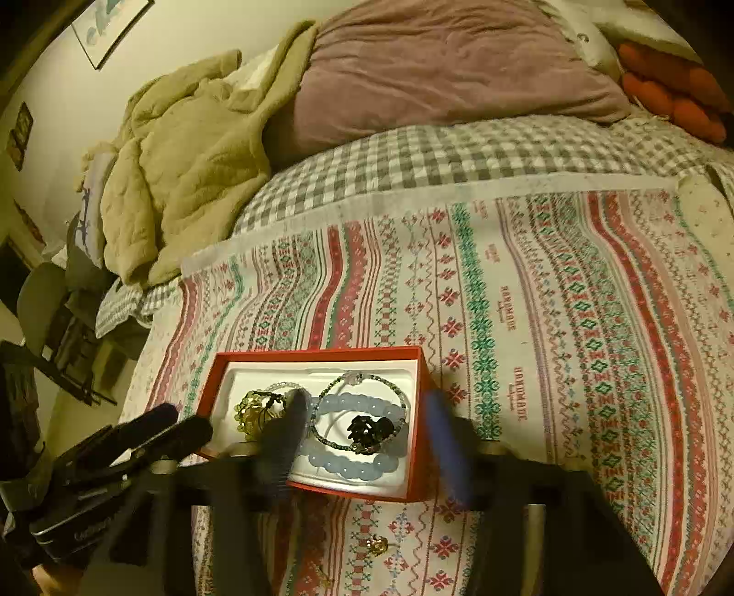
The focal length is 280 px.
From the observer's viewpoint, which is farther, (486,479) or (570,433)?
(570,433)

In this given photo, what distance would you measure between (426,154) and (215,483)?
1.279ft

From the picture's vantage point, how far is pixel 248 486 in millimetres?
68

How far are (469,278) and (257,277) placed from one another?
0.272 meters

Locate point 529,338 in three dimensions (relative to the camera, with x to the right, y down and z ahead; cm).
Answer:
(12.3, 1.2, 19.2)

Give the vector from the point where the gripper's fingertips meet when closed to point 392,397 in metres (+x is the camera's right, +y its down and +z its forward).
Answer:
(0.015, 0.011, 0.046)

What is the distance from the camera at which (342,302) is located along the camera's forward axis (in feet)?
0.907

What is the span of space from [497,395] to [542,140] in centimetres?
35.1

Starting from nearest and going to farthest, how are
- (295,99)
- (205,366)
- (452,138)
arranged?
1. (205,366)
2. (452,138)
3. (295,99)

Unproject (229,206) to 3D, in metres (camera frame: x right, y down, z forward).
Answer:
(-0.243, -0.203, 0.424)

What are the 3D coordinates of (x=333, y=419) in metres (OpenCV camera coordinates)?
(-0.023, 0.065, 0.181)

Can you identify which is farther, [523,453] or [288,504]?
[288,504]

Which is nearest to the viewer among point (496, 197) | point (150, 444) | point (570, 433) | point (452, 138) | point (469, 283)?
point (150, 444)

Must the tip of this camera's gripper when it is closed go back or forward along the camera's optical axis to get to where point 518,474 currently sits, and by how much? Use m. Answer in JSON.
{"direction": "back", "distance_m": 0.063}

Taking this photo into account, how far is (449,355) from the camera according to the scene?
215 millimetres

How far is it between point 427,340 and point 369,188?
211 mm

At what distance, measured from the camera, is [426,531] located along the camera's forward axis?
0.145 metres

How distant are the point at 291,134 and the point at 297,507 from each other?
59.9 centimetres

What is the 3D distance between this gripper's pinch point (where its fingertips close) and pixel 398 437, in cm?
4.2

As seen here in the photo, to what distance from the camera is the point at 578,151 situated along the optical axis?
0.245 m

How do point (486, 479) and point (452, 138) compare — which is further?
point (452, 138)

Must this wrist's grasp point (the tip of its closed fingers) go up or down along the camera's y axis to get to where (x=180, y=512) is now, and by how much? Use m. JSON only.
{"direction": "down", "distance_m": 0.019}

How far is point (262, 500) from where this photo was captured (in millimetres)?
67

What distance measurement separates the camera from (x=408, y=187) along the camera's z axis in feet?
1.004

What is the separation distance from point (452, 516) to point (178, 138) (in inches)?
35.70

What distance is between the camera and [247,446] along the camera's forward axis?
0.087 metres

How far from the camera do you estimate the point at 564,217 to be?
0.236 m
